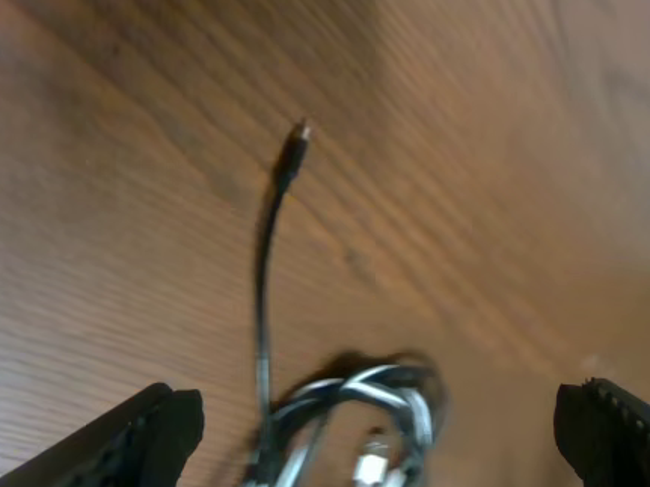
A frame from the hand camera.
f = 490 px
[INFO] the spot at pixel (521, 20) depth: 301 millimeters
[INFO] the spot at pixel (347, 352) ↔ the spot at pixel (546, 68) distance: 235 millimeters
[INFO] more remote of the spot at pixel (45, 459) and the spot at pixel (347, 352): The spot at pixel (347, 352)
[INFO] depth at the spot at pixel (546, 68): 323 millimeters
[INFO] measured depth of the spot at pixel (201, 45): 203 millimeters
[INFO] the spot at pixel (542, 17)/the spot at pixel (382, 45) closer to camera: The spot at pixel (382, 45)
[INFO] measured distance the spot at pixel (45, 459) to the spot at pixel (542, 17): 353 millimeters
